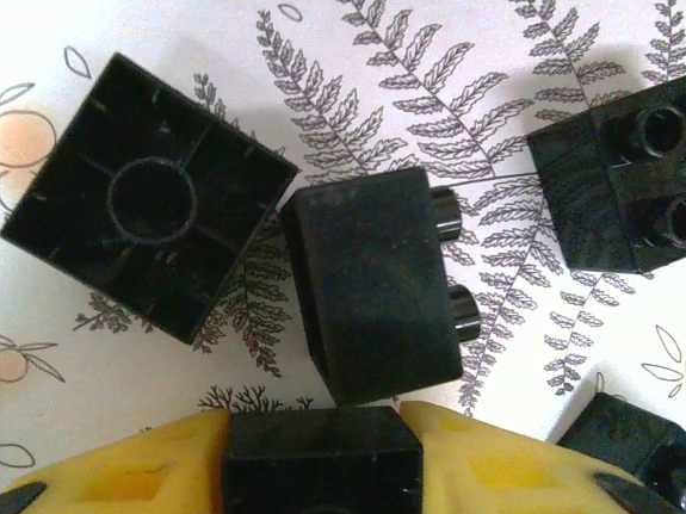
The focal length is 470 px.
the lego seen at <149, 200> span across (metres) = 0.031
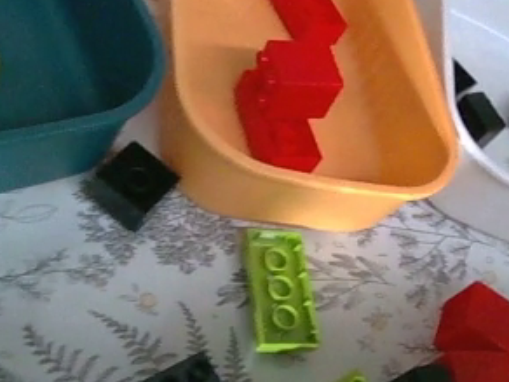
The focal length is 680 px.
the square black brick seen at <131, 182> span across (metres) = 0.032
